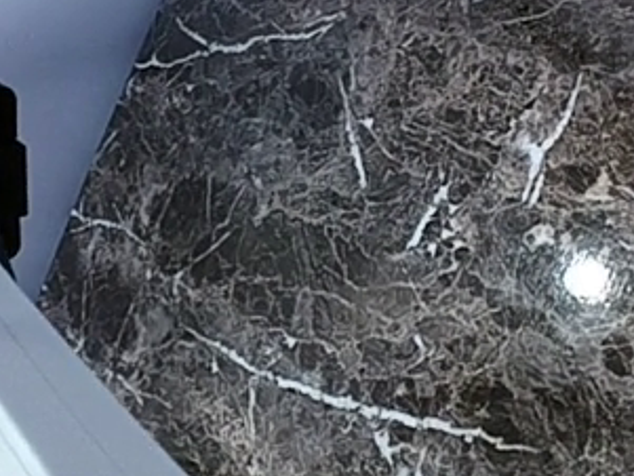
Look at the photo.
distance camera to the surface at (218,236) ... 0.512 m.
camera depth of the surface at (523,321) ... 0.328 m.
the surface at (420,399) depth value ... 0.357 m.
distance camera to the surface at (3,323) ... 0.127 m.
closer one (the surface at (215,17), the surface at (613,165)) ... The surface at (613,165).
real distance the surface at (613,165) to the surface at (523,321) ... 0.083 m.
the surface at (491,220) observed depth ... 0.355 m.
